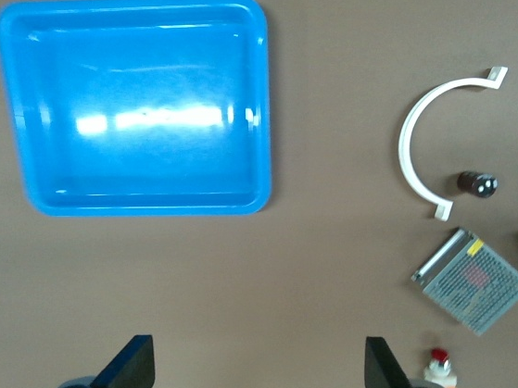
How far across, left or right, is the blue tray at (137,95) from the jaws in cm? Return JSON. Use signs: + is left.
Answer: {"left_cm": 18.1}
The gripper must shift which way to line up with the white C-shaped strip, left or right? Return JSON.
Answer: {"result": "right"}
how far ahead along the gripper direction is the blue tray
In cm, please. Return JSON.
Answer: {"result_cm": 32.5}
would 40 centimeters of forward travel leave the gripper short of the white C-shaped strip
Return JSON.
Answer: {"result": false}
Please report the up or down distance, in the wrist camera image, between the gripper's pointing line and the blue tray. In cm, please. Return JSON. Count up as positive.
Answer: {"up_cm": 19.9}
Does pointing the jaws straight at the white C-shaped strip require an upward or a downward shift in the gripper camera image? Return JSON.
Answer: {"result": "up"}
